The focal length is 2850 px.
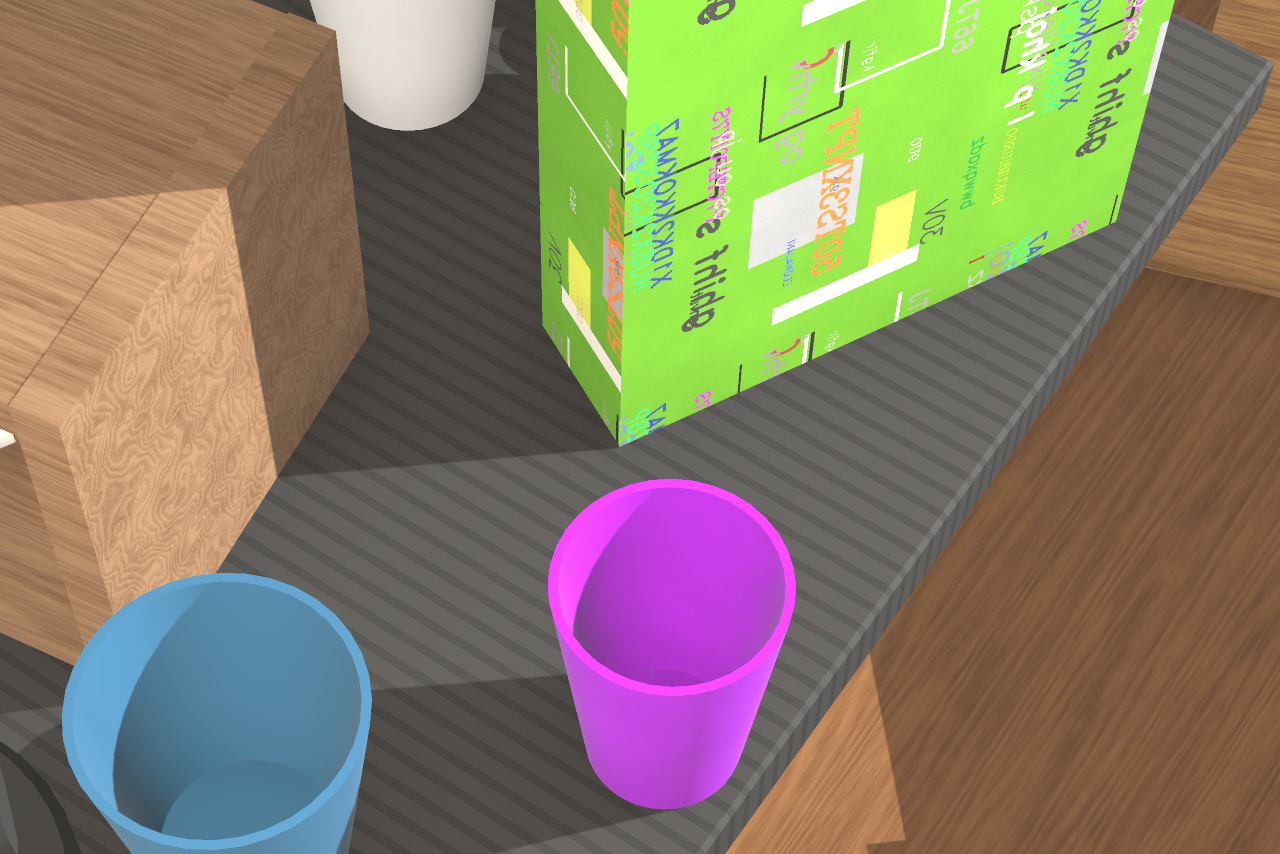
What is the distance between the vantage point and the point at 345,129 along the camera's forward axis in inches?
36.07

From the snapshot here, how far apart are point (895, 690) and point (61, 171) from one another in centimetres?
111.0

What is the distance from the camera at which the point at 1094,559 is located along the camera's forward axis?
1929mm

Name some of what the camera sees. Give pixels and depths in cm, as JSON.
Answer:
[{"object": "cup", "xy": [670, 624], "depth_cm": 92.0}]

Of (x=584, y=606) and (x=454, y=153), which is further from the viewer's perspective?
(x=454, y=153)

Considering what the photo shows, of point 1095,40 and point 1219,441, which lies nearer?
point 1095,40

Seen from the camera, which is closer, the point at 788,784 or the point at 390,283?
the point at 390,283

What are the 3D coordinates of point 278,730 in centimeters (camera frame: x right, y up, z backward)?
(-11.5, -9.7, -90.6)

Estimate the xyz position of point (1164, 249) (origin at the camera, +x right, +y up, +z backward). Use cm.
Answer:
(37.5, 12.7, -203.3)

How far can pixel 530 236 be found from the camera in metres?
1.040

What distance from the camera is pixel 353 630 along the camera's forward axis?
0.951 metres

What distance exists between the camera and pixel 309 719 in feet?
2.925

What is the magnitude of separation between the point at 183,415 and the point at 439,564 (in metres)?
0.123

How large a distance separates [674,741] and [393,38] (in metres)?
0.292

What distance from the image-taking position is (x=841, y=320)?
1.000 metres

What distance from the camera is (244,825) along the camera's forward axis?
2.981 ft

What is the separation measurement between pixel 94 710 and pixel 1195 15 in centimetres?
152.2

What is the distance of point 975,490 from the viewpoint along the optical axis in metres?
1.001
